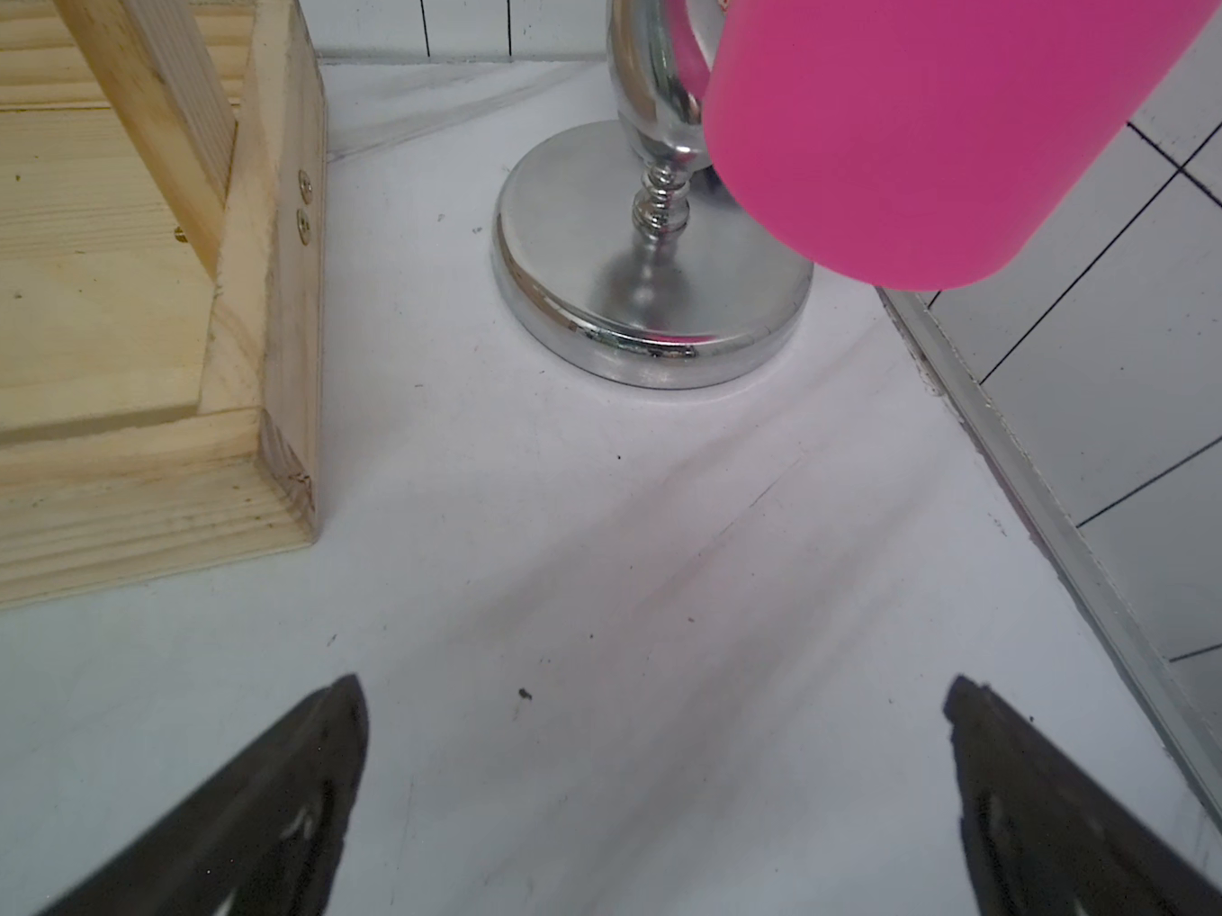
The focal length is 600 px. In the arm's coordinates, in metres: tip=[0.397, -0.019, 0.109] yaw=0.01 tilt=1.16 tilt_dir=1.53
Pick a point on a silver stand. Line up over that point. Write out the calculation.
Silver stand: pixel (645, 304)
Where the gripper would land: (608, 804)
Offset right in the picture: about 0.003 m
Offset up in the picture: about 0.156 m
Picture right, in the arm's axes = (cos(yaw), sin(yaw)) = (cos(0.01), sin(0.01)) = (1.000, 0.010)
Picture up, in the arm's axes = (-sin(yaw), cos(yaw)) = (-0.010, 1.000)
Move = offset right * picture right + offset up * picture up = 0.003 * (1.000, 0.010) + 0.156 * (-0.010, 1.000) = (0.001, 0.156) m
New position = tip + move = (0.397, -0.019) + (0.001, 0.156) = (0.398, 0.137) m
Distance to move = sqrt(0.001^2 + 0.156^2) = 0.156 m
Lined up already (within 0.02 m)? 0.156 >= 0.02, so no
